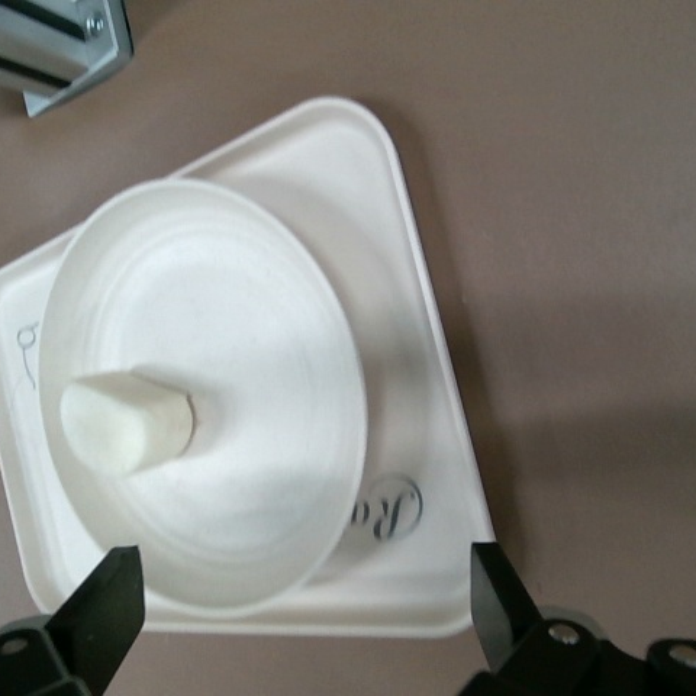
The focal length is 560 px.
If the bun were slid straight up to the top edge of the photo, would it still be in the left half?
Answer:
yes
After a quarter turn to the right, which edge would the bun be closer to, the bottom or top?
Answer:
top
